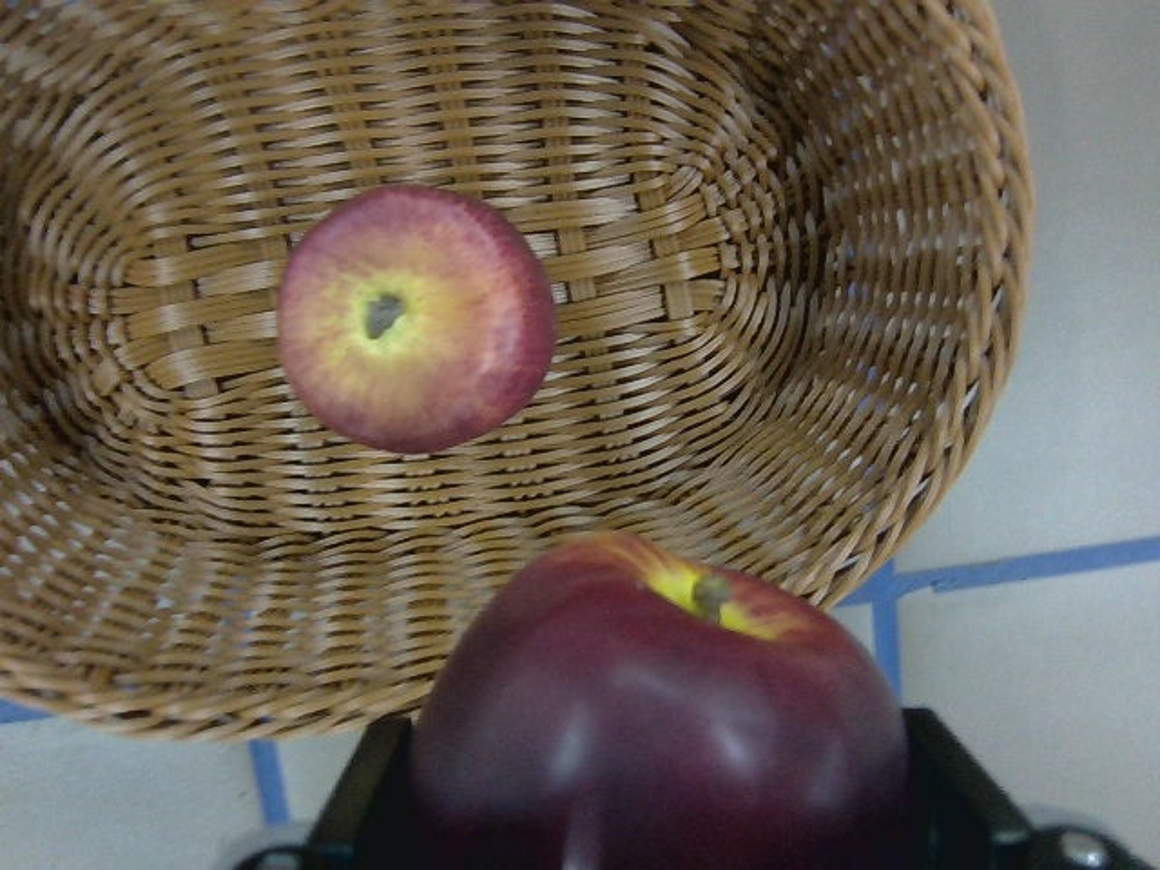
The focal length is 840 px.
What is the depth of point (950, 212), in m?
0.251
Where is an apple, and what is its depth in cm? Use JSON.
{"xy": [417, 312], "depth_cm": 21.8}
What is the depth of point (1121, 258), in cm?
31.3
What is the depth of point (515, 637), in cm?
13.5
